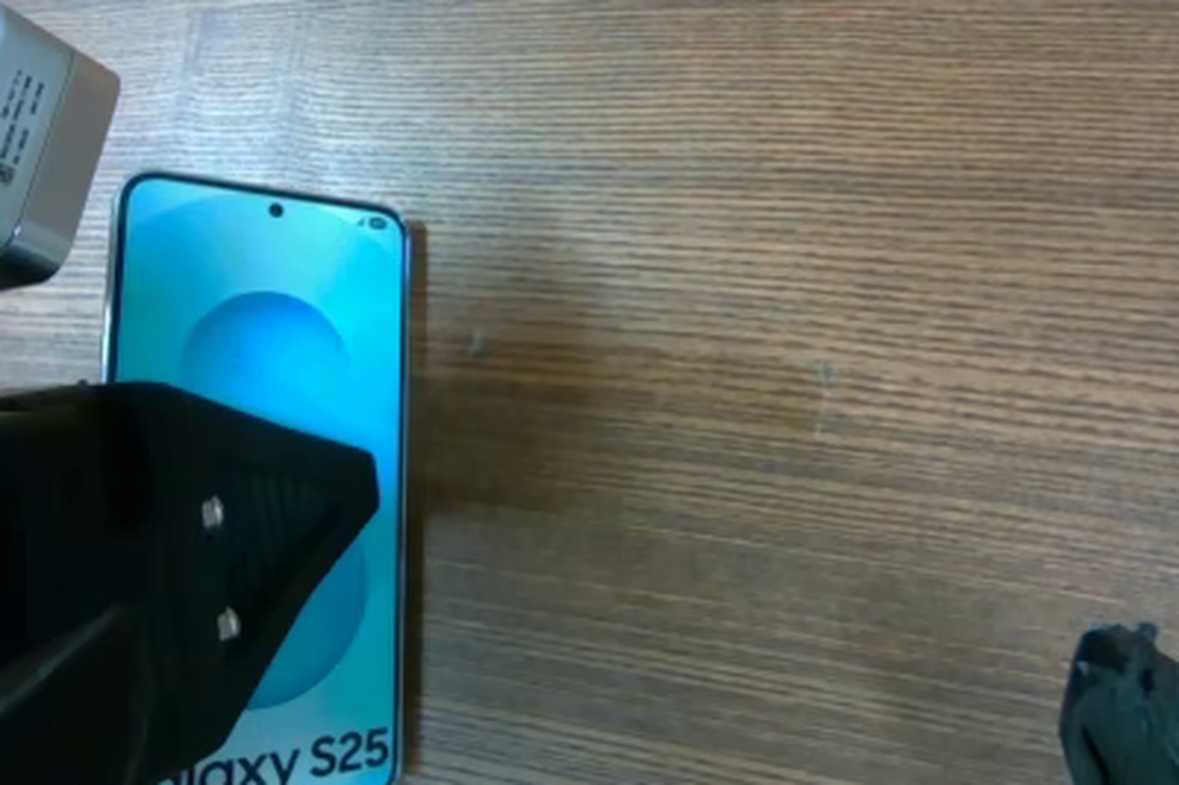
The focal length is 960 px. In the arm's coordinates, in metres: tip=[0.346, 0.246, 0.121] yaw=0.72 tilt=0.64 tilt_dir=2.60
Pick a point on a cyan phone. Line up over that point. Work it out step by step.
Cyan phone: at (254, 269)
Going straight down, the gripper lands at: (737, 568)
Error right in the image: about -0.107 m
Error up in the image: about 0.068 m
Image right, in the arm's axes = (cos(yaw), sin(yaw)) = (cos(0.72), sin(0.72)) = (0.752, 0.659)
Image up, in the arm's axes = (-sin(yaw), cos(yaw)) = (-0.659, 0.752)
Move = error right * image right + error up * image up = -0.107 * (0.752, 0.659) + 0.068 * (-0.659, 0.752) = (-0.125, -0.019) m
New position = tip + move = (0.346, 0.246) + (-0.125, -0.019) = (0.221, 0.227) m
Distance to move = sqrt((-0.125)^2 + (-0.019)^2) = 0.126 m
Lined up before the move (within 0.02 m)? 0.126 >= 0.02, so no
